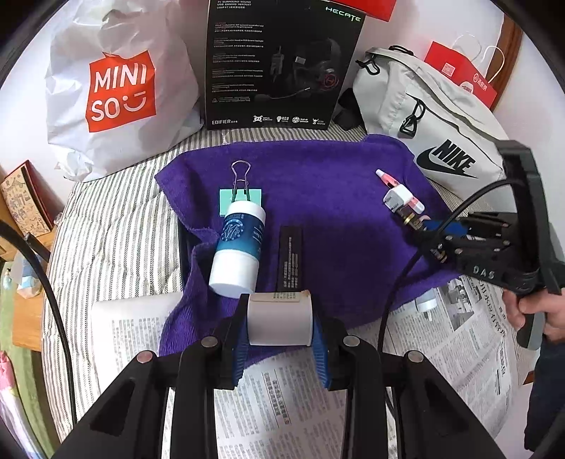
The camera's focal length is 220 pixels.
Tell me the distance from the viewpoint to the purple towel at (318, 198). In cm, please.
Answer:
24.1 centimeters.
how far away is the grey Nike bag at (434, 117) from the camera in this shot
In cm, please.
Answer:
23.6 centimeters.
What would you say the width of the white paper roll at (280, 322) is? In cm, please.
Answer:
3.1 centimeters.
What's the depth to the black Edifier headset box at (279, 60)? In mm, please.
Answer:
215 millimeters.
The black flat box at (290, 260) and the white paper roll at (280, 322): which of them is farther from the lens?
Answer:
The black flat box.
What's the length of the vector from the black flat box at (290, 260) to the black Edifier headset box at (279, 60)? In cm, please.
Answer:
26.6 centimeters.
